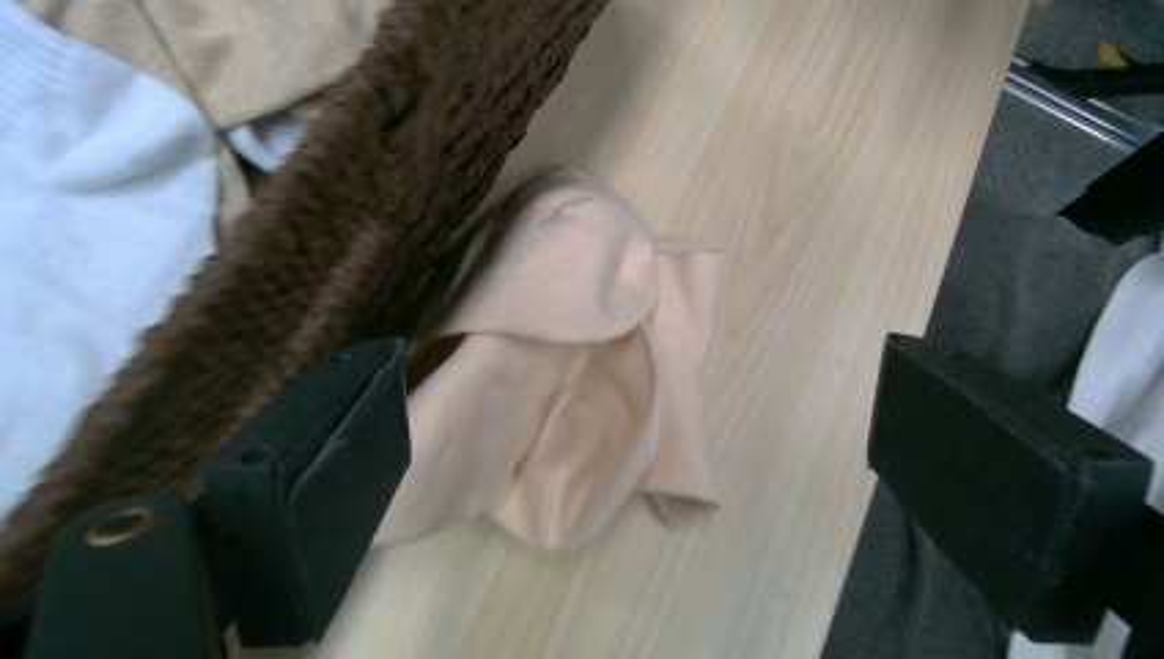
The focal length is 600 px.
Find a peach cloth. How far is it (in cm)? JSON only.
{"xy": [555, 415], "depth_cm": 19.1}
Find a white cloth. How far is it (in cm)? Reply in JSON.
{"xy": [108, 141], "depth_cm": 17.0}
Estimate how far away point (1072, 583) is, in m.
0.065
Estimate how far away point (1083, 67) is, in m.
1.104
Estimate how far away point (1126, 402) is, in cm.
27.6
